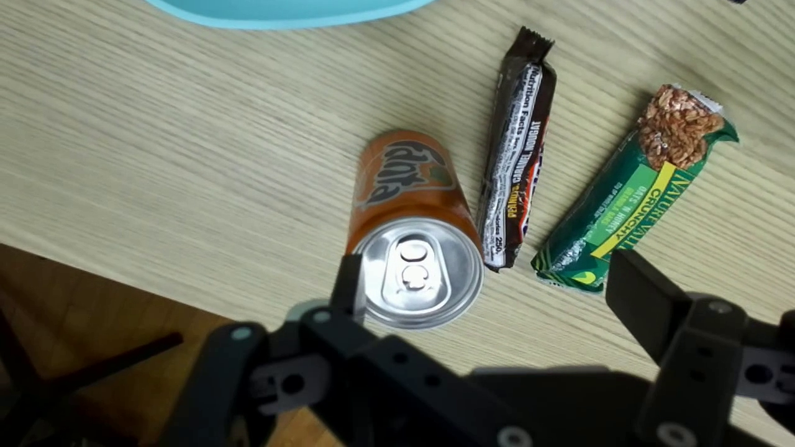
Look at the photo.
The straight-line distance between the green granola bar @ column 633, row 192 and the dark brown candy bar @ column 518, row 156 is 7.0 cm.
Of the dark brown candy bar @ column 518, row 156 and the orange Fanta can @ column 404, row 180, the camera is closer to the orange Fanta can.
The dark brown candy bar @ column 518, row 156 measures 2.9 cm across.
